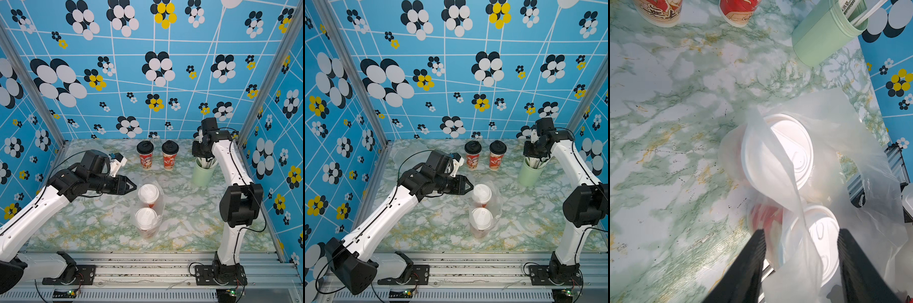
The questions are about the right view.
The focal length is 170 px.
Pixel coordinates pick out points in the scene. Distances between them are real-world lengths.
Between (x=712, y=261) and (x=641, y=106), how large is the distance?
0.26 m

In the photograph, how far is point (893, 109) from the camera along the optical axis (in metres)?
0.58

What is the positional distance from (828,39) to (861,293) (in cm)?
42.9

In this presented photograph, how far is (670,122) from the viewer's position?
31.1cm

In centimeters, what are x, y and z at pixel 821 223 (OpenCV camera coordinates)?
(7.1, 7.9, 19.1)

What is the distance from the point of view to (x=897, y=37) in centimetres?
48.5

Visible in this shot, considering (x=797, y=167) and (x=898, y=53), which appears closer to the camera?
(x=797, y=167)

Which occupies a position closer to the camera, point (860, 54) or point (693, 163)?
point (693, 163)

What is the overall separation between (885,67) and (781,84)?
1.534ft

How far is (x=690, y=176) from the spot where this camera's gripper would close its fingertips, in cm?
26.0

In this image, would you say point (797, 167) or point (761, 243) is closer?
point (761, 243)

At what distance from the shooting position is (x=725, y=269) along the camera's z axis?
33.0cm

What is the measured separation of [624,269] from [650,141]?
164 mm

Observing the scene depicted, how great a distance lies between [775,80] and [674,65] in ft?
0.64

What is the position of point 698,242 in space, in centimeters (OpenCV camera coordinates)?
(-9.8, 13.9, 31.6)

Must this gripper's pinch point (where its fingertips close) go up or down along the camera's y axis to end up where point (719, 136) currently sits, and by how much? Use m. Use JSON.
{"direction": "up", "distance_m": 0.073}

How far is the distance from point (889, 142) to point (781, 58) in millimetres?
560

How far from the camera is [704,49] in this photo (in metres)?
0.34

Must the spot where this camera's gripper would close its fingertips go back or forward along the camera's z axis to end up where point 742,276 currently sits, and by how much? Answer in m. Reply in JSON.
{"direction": "back", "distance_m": 0.026}

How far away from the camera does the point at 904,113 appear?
21.59 inches

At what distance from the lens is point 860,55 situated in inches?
21.63

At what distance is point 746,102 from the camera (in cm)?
36.4

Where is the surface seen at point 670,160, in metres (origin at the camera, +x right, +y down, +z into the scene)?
(-0.139, 0.011, 0.308)

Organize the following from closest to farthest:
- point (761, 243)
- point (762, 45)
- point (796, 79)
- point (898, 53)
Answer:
1. point (761, 243)
2. point (762, 45)
3. point (796, 79)
4. point (898, 53)

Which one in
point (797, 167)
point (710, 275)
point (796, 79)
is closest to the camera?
point (797, 167)

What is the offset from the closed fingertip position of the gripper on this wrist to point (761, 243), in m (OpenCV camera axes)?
(-0.020, -0.001, -0.004)

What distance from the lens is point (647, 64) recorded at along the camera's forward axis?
0.30 metres
